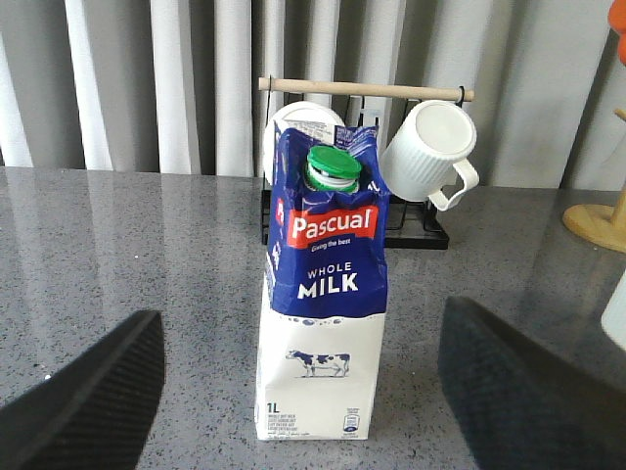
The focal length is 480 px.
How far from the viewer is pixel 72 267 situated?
485 mm

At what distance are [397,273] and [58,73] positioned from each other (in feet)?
1.811

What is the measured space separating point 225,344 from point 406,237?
0.280 meters

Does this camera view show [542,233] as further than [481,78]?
No

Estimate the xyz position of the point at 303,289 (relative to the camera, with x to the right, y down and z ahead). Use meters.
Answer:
(-0.005, 0.041, 0.260)

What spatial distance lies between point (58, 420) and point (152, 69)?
27.99 inches

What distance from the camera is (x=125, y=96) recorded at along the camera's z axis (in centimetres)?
69.2

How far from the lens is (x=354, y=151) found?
11.03 inches

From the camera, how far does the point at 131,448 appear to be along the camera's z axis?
87 millimetres

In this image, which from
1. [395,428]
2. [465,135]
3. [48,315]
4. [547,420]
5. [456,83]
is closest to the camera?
[547,420]

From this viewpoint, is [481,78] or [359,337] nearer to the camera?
[359,337]

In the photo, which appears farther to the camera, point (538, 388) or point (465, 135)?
point (465, 135)

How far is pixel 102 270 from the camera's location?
0.484 meters

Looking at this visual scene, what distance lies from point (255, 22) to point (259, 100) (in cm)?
10.4

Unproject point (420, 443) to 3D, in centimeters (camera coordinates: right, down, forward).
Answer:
(7.3, 15.7, 33.1)

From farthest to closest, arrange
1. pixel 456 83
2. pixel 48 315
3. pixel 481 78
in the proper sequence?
1. pixel 481 78
2. pixel 456 83
3. pixel 48 315

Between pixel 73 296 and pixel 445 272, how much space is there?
37.7 cm

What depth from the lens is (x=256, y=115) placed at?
707mm

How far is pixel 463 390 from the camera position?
9.5 cm

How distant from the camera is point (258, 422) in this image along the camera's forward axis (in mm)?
319

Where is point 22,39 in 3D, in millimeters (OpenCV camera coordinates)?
(-386, -231, 642)

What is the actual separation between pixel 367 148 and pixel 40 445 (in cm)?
23.8

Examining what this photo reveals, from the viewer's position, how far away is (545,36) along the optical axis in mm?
692
